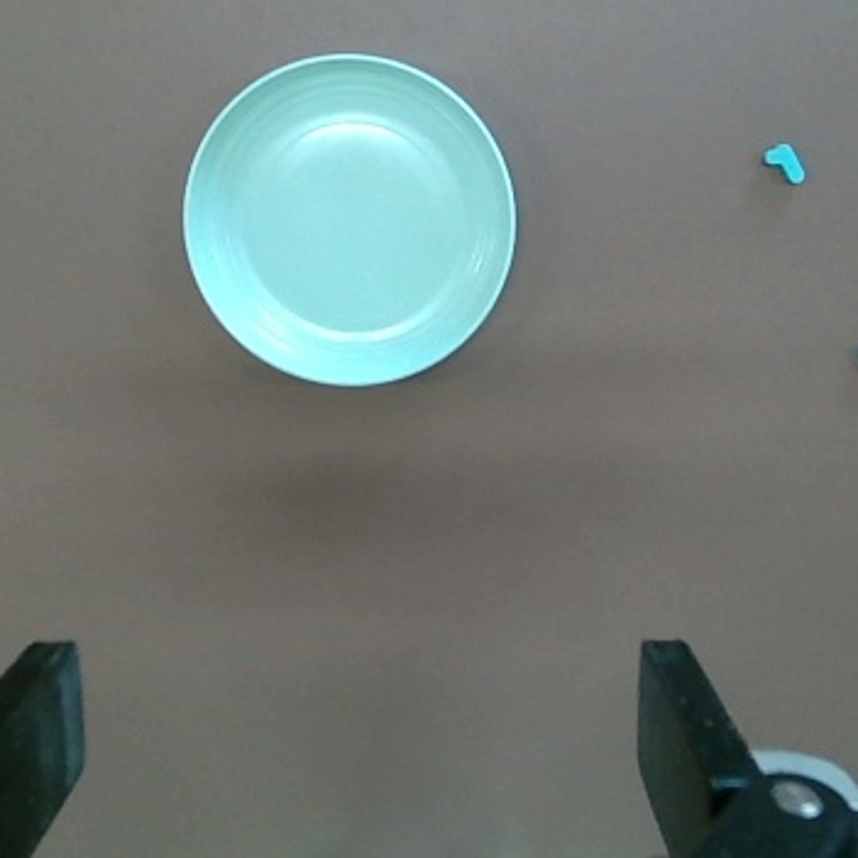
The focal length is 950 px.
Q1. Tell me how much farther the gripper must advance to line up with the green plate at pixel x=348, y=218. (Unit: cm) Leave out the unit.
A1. 42.8

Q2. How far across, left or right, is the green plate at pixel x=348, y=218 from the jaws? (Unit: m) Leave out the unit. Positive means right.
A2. -0.037

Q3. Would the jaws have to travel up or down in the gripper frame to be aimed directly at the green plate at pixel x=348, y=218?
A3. up

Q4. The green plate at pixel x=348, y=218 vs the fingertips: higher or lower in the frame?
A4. higher

